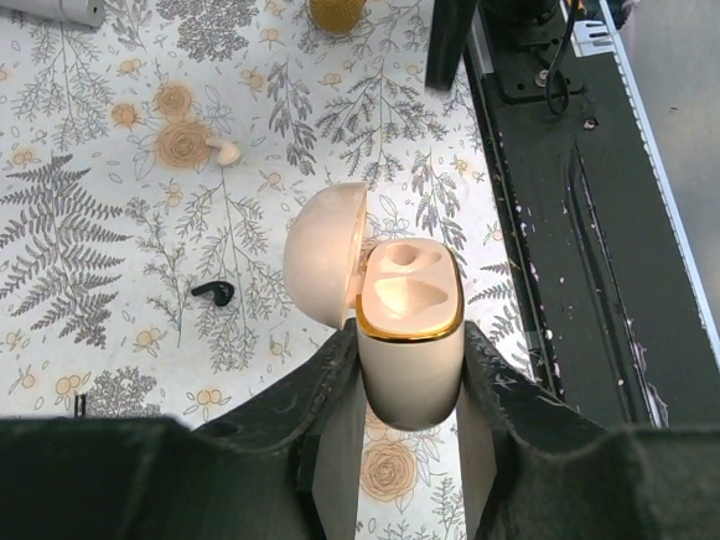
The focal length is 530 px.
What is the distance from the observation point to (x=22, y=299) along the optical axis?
0.41 meters

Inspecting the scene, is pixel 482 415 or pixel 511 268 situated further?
pixel 511 268

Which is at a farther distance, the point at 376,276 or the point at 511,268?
the point at 511,268

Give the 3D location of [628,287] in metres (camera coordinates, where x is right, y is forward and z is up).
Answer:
(0.203, 0.382, -0.014)

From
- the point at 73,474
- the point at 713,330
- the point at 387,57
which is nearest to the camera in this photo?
the point at 73,474

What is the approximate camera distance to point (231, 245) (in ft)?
1.35

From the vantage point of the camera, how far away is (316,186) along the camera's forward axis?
0.42m

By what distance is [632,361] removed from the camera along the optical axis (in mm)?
370

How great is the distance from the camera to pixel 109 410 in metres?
0.38

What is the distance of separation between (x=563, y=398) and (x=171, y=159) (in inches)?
13.66

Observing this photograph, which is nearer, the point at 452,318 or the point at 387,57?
the point at 452,318

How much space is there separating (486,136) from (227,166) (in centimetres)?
20.9

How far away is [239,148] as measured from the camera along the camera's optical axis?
432 millimetres

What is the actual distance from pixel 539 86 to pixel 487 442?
1.349 ft

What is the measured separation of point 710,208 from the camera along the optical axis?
15.62 inches

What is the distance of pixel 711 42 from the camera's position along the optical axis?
439mm

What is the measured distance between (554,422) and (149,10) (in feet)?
1.67

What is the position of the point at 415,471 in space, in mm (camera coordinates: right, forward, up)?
(38, 360, -137)

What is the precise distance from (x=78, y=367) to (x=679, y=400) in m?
0.42

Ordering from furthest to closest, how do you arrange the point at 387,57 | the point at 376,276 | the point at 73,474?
the point at 387,57 → the point at 376,276 → the point at 73,474

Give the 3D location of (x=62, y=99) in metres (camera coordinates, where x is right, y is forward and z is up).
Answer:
(-0.236, 0.451, 0.137)

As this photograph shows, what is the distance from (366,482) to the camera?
0.36 metres

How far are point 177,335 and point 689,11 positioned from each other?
20.24 inches
